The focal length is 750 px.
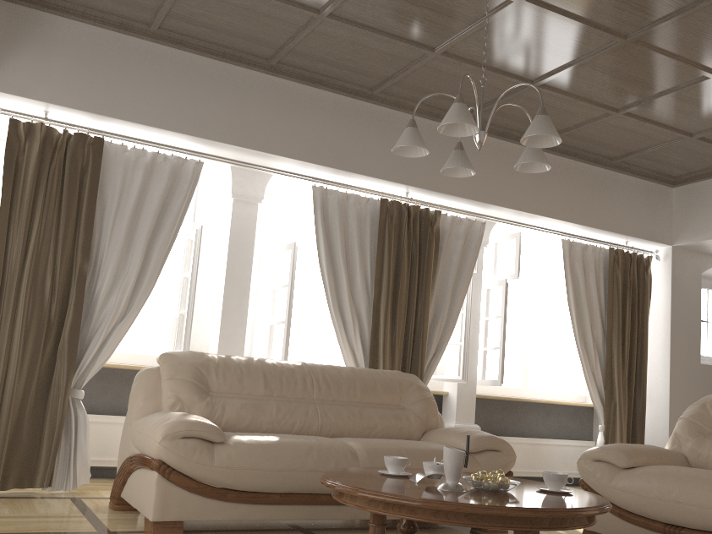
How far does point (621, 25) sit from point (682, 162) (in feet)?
8.51

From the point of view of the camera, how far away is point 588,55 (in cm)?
466

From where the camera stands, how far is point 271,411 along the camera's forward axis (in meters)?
4.22

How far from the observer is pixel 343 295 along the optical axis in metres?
5.50

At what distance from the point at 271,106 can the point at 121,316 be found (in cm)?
174

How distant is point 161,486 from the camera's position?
3.41 meters

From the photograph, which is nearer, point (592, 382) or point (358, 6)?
point (358, 6)

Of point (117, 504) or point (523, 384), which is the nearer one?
point (117, 504)

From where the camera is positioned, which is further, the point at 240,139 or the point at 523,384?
the point at 523,384

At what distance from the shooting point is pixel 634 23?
4255 mm

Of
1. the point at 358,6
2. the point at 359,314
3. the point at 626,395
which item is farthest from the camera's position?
the point at 626,395

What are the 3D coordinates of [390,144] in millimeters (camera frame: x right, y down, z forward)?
(255, -910, 5620)

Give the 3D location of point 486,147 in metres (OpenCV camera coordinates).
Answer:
(1.05, -0.96, 6.05)

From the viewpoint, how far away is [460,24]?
4411 mm

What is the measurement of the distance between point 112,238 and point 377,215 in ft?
6.46

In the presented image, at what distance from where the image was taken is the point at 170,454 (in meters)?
3.40

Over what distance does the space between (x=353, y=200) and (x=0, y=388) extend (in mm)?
2706

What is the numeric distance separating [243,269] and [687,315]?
4.18 meters

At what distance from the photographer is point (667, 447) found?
4.48 m

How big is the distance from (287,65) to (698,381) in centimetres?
473

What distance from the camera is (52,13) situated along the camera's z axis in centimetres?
455

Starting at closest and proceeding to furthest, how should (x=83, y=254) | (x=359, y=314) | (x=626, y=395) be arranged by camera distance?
(x=83, y=254) < (x=359, y=314) < (x=626, y=395)

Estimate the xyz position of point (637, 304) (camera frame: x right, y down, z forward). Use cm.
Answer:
(257, 34, 687)
